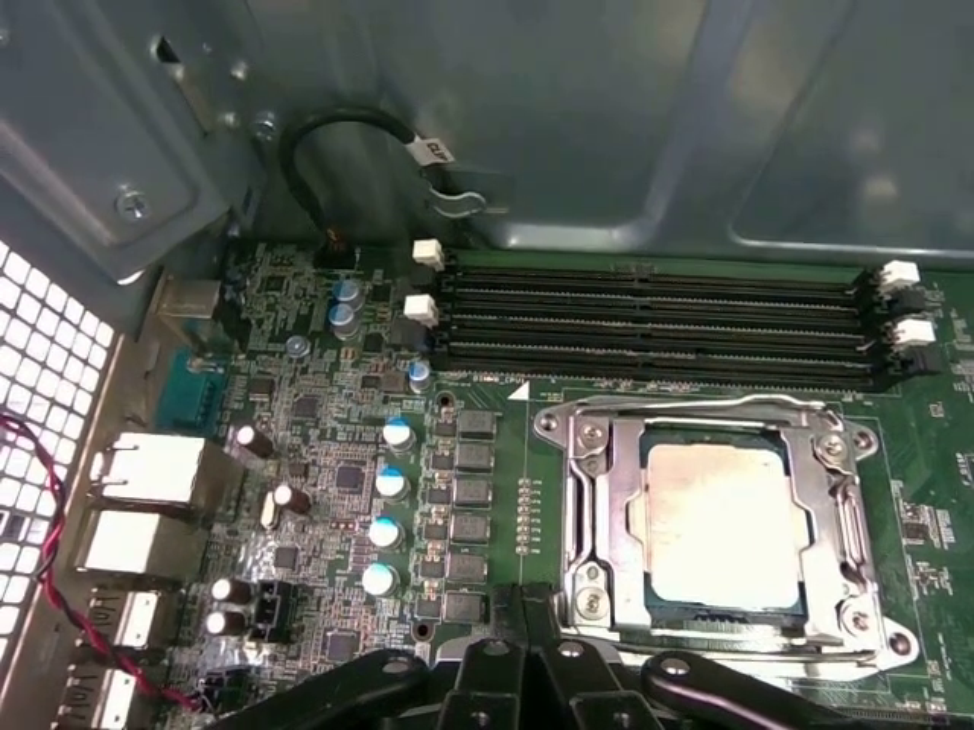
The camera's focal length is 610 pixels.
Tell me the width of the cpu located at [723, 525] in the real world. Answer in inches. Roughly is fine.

about 2 inches

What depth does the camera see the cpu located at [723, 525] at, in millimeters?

about 165 millimeters

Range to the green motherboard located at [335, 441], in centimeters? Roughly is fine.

about 18 centimeters

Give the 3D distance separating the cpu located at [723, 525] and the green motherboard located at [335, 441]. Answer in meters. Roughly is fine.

about 0.11 meters

